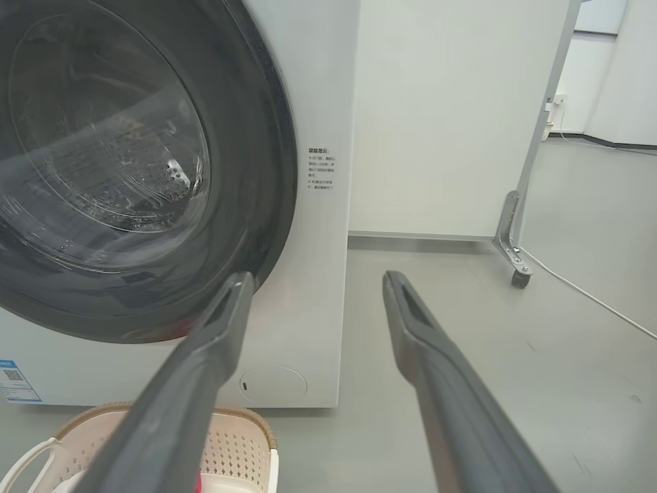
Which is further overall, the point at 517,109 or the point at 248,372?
the point at 517,109

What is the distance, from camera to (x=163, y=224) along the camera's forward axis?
43.3cm

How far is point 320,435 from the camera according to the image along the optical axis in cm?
55.7

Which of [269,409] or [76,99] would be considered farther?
[269,409]

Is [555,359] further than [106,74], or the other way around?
[555,359]

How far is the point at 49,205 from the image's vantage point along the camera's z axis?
17.39 inches

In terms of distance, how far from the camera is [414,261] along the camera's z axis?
3.677 feet

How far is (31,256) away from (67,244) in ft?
0.148

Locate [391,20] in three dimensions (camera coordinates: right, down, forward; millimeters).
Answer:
(149, -529, 830)

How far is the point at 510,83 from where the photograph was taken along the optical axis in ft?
2.974

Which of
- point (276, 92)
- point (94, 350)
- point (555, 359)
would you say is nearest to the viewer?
point (276, 92)

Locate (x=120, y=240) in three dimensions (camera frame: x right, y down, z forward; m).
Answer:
(-0.271, -0.007, 0.442)

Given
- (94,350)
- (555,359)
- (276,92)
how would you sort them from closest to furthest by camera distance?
(276,92), (94,350), (555,359)

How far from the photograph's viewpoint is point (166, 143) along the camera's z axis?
0.411 metres

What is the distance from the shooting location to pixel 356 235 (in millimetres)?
1096

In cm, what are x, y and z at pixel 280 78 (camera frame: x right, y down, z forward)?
(-4.7, -16.2, 34.1)

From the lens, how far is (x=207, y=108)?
13.76 inches

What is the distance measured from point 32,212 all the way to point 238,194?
0.950 feet

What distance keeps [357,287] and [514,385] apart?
467mm

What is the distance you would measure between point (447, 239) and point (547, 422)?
63.9 centimetres

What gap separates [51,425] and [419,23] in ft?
3.753

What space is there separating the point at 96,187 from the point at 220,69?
0.796 feet

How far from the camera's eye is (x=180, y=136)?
0.401 m
